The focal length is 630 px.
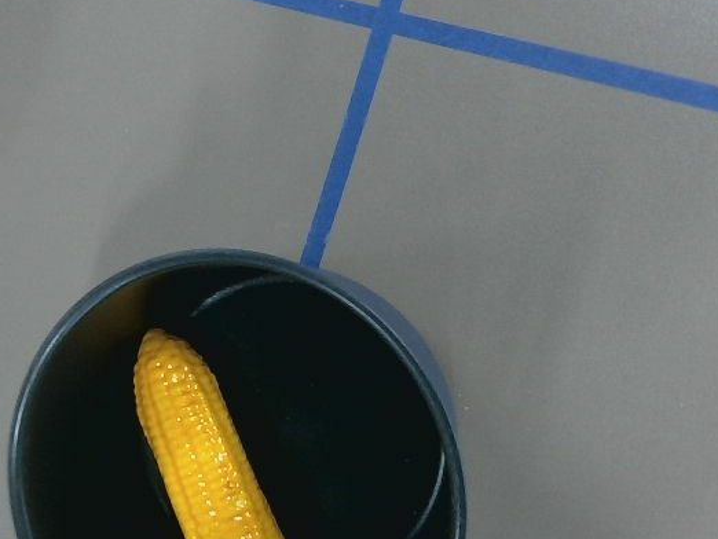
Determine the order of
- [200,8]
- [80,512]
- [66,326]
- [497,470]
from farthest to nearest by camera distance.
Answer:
[200,8], [497,470], [80,512], [66,326]

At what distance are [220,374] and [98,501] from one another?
0.077 meters

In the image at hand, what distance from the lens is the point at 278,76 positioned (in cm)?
30.5

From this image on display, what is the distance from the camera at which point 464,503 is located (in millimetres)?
204

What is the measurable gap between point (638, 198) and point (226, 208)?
187mm

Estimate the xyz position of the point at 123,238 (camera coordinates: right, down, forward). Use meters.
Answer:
(-0.121, -0.016, 0.320)

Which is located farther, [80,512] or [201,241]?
[201,241]

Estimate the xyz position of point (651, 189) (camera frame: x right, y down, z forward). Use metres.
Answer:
(0.124, -0.034, 0.275)

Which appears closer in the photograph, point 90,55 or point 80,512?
point 80,512

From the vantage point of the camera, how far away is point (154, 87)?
31.6 centimetres

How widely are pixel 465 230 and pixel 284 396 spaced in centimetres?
11.5

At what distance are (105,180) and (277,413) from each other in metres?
0.148

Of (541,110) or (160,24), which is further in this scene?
(160,24)

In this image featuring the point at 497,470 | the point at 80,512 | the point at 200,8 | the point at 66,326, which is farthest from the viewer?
the point at 200,8

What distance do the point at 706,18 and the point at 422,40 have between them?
117mm

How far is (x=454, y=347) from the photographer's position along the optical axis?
0.291 metres

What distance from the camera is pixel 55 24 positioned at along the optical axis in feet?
1.070

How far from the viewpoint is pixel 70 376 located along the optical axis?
0.256 meters

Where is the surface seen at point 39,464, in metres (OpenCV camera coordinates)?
(-0.128, 0.078, 0.247)

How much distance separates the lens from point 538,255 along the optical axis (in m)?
0.284

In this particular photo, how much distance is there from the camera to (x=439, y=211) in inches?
11.47

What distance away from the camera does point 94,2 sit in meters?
0.322

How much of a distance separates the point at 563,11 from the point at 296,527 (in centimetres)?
26.3
